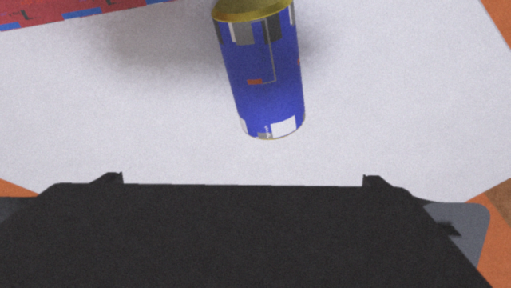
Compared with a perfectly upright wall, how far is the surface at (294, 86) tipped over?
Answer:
42 deg
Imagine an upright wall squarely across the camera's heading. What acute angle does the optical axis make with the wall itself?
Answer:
40 deg
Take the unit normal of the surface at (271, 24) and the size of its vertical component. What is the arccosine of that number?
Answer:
23 deg
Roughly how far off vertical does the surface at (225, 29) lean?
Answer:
47 deg
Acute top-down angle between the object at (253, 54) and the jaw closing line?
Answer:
80 deg
